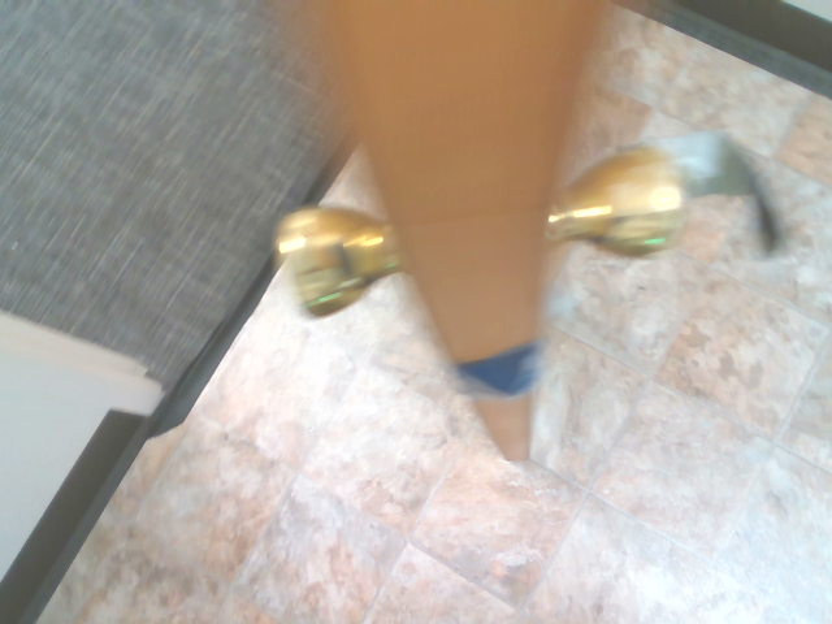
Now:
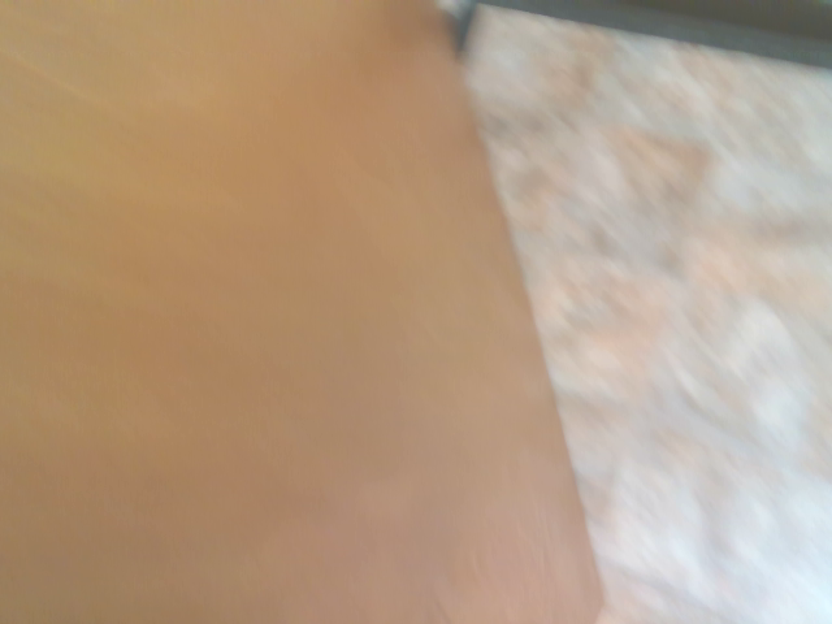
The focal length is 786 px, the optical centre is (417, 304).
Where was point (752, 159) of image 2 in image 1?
[685, 130]
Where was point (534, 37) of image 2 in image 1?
out of view
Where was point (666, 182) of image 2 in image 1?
[609, 136]
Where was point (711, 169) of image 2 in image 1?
[650, 132]
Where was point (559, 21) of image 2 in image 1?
out of view
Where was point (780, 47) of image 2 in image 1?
[729, 40]
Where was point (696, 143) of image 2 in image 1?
[641, 107]
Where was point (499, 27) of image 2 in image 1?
out of view
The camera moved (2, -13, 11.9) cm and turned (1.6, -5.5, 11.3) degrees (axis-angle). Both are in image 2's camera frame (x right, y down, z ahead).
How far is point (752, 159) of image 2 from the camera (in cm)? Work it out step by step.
Same point in image 1: (685, 130)
Lens distortion: small
Corrected for the turn = (685, 130) rotated by (-1.6, 5.5, -11.3) degrees = (731, 89)
Parallax in y = 89 - 159 = -70 px
Pixels from centre = 89 - 304 = -215 px
Depth = (focal length × move down - pixels from centre × move ahead) / parallax = (786 × (-13) - (-215) × 11.9) / (-70) = (-10218 - (-2558.5)) / (-70) = -7659.5 / (-70) = 109.4 cm
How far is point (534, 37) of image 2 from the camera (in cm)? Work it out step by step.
Same point in image 1: out of view, so can't triangulate
Depth by eye ≈ 122.6 cm
